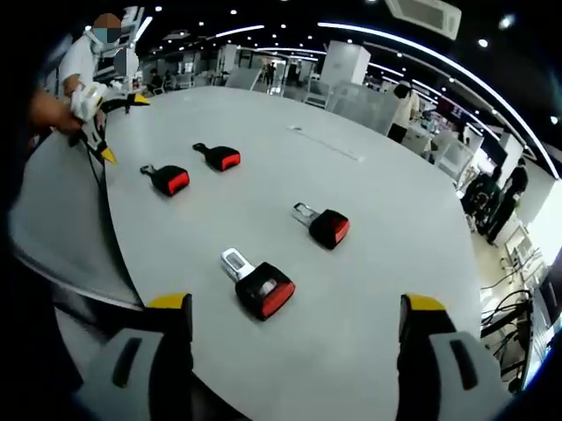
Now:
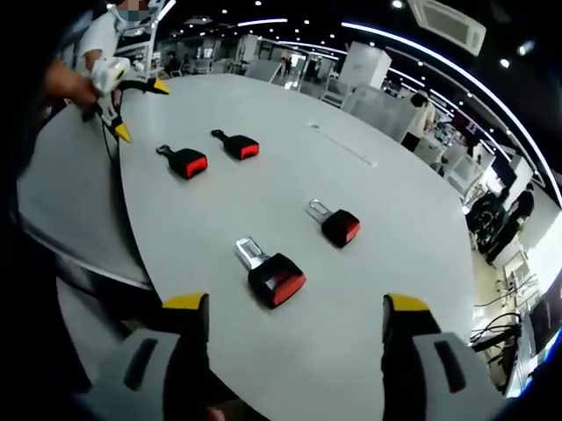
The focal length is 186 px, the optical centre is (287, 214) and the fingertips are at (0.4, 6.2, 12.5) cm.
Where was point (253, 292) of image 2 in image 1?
[242, 304]
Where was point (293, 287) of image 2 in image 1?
[282, 296]
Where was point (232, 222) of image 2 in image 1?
[216, 234]
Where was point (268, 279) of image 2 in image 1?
[255, 290]
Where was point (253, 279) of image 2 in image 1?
[240, 291]
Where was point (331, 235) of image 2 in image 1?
[319, 237]
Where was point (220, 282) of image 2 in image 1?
[208, 296]
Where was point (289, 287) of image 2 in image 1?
[278, 296]
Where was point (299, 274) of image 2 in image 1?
[287, 282]
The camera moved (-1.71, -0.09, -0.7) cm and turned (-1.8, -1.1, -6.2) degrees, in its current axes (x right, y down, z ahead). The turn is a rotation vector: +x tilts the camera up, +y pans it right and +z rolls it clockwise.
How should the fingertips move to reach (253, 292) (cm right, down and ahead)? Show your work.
Match in image 1: (242, 304)
Lens distortion: too large to triangulate
Depth by eye ≈ 18.8 cm
Right of the camera ≈ -3.7 cm
Down from the camera ≈ 8.5 cm
Offset = (right, down, depth) − fingertips = (-3.7, 8.5, 18.8) − (0.4, 6.2, 12.5) = (-4.1, 2.3, 6.3) cm
Between the fingers? no
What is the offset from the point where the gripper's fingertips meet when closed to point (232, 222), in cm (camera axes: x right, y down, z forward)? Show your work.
Match in image 1: (216, 234)
Lens distortion: too large to triangulate
Depth by eye ≈ 24.5 cm
Right of the camera ≈ -7.5 cm
Down from the camera ≈ 1.0 cm
Offset = (right, down, depth) − fingertips = (-7.5, 1.0, 24.5) − (0.4, 6.2, 12.5) = (-7.9, -5.2, 12.0) cm
Between the fingers? no
